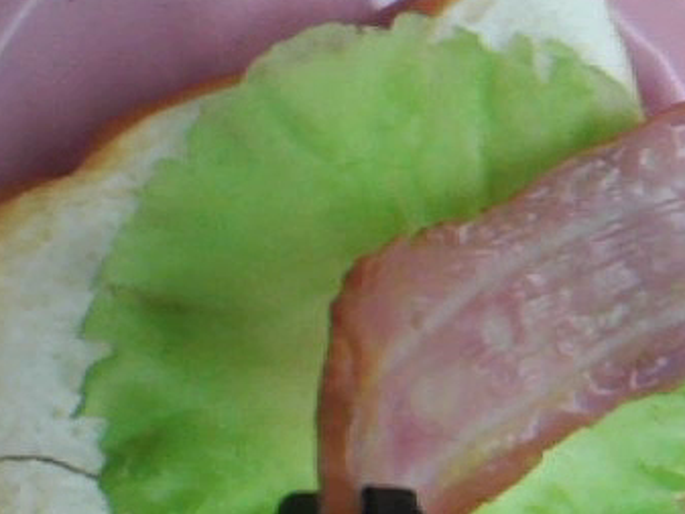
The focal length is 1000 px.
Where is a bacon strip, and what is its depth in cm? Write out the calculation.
Position in the image: (496, 332)
Edge pixels: (481, 216), (585, 423)
Size in pixels = √((585 - 481)² + (423 - 216)²) = 232 px
Real size ≈ 3.6 cm
Distance from the camera = focal length · real size / size in pixels = 1000 · 3.6 / 232 = 15.5 cm
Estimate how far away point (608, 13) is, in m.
0.178
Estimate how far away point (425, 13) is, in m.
0.170
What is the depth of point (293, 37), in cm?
16.0
